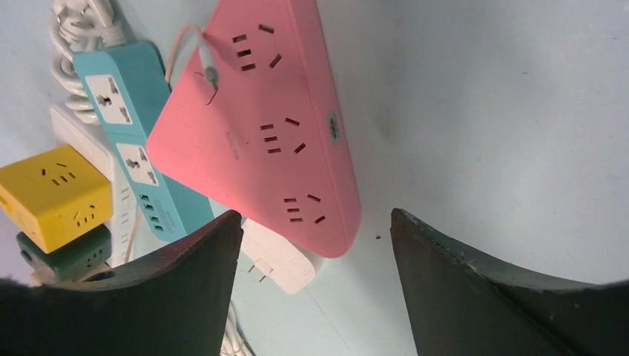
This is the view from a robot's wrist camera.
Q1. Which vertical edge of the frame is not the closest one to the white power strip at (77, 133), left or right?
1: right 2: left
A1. 1

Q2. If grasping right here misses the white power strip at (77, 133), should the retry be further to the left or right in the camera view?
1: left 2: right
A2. 1

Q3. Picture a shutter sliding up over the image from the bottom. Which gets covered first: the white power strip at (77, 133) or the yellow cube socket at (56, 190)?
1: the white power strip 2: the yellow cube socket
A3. 2

